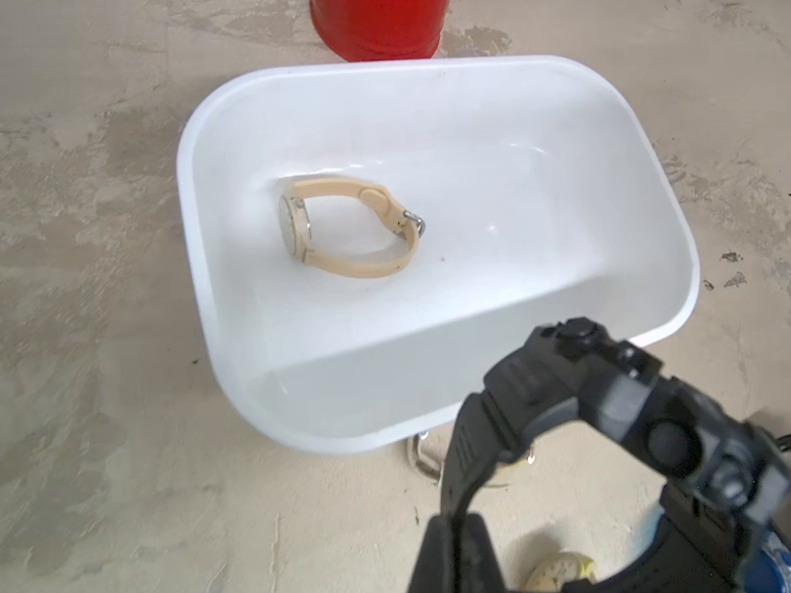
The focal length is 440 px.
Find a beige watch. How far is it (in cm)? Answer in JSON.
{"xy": [397, 217], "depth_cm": 25.4}
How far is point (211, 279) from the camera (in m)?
0.168
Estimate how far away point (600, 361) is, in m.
0.094
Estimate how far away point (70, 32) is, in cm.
24.7
